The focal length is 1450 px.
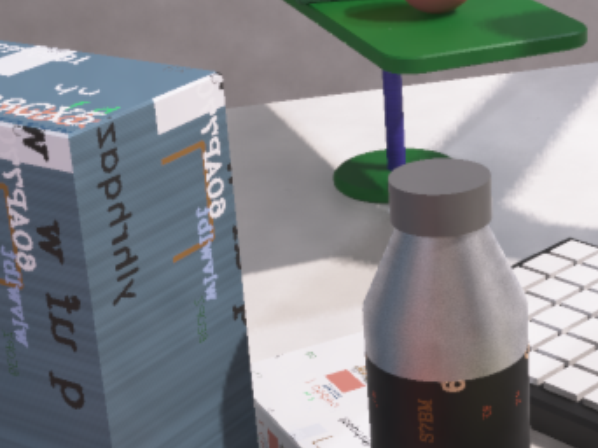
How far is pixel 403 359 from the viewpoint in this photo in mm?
417

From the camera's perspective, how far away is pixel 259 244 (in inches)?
28.57

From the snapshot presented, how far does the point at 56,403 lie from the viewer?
0.413 metres

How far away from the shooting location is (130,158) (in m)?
0.391

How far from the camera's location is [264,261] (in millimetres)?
705

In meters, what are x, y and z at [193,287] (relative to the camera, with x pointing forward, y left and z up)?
(0.422, 0.030, -0.018)

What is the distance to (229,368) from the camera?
44.3 centimetres

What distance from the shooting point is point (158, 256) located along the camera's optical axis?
40.7cm

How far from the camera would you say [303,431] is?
50.3 cm
